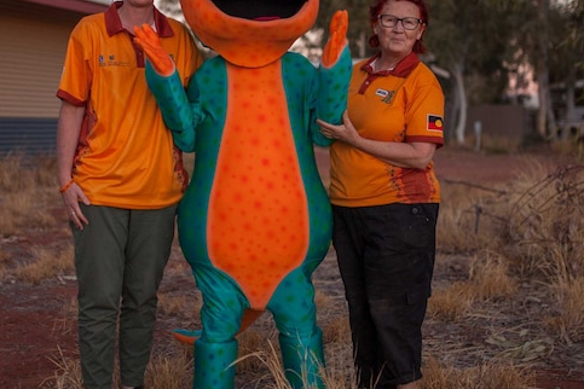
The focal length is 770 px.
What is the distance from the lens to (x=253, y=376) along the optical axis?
3885 mm

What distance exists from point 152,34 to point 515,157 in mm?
17320

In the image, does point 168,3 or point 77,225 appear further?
point 168,3

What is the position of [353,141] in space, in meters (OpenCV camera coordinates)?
(0.23, -0.20, 2.89)

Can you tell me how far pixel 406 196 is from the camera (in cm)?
303

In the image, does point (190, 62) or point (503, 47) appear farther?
point (503, 47)

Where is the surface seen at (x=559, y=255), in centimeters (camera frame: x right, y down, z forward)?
(185, 42, 549)

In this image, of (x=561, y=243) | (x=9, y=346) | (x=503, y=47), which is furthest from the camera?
(x=503, y=47)

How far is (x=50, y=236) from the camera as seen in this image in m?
7.82

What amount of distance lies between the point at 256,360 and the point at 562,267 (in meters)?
2.47

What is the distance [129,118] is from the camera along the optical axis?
2972mm

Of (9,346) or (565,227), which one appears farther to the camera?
(565,227)

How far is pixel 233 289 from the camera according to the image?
2913 mm

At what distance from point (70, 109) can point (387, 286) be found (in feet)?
4.69

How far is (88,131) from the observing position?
2995 mm

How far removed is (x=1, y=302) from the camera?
5.39 meters

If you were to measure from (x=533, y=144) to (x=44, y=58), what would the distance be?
1685 cm

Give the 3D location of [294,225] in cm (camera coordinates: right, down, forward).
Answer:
(1, 12, 291)

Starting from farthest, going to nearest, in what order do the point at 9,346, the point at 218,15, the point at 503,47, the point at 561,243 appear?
the point at 503,47 > the point at 561,243 > the point at 9,346 > the point at 218,15

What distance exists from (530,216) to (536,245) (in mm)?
474

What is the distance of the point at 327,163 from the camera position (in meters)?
16.4

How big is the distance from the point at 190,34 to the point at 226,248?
0.92m

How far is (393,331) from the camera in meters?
3.10
